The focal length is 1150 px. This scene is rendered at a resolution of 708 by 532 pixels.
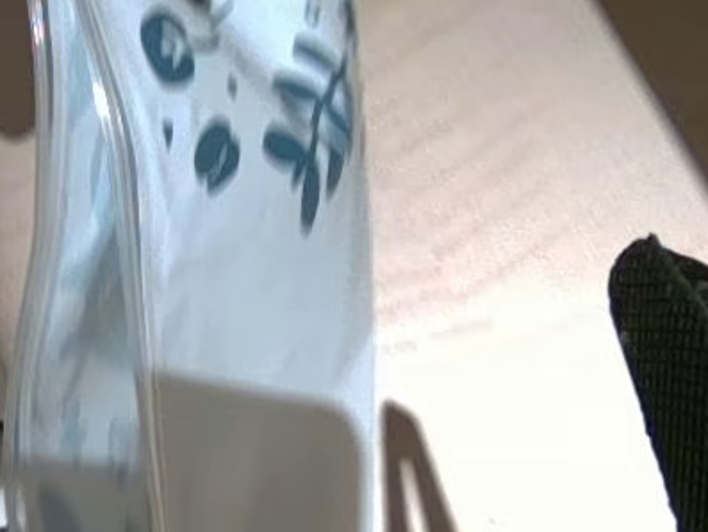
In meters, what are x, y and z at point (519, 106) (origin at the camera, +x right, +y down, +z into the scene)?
(0.046, -0.047, 0.356)

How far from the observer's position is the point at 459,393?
33.5cm

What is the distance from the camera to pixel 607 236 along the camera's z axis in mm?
349

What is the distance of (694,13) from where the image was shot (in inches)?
14.44

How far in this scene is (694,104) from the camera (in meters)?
0.360

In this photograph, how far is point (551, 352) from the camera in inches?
13.37

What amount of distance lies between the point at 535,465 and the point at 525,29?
0.129m

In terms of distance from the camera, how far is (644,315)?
0.124 m

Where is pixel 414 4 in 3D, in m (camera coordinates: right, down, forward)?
(0.016, -0.080, 0.362)

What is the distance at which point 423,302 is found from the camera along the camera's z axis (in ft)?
1.117

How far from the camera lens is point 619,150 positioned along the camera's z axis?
1.165 feet

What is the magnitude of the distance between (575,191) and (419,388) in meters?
0.073

